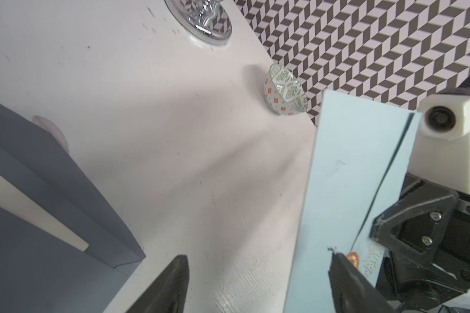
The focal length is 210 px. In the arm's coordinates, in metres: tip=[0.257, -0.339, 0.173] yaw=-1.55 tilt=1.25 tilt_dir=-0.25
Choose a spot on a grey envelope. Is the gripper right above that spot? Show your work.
Grey envelope: pixel (14, 199)
Spot straight below the gripper: (142, 291)
Error right in the picture ~ -0.115 m
Error up in the picture ~ 0.050 m
Picture right, in the arm's axes = (cos(yaw), sin(yaw)) = (cos(-1.55), sin(-1.55)) = (0.021, -1.000)
Picture up, in the arm's axes = (-sin(yaw), cos(yaw)) = (1.000, 0.021)
Move = error right * picture right + error up * picture up = -0.115 * (0.021, -1.000) + 0.050 * (1.000, 0.021) = (0.048, 0.116) m
Target = tip + move = (0.257, -0.339) + (0.048, 0.116) = (0.305, -0.223) m
Length of the move = sqrt(0.048**2 + 0.116**2) = 0.126 m
Lined up (within 0.02 m)? 0.126 >= 0.02, so no
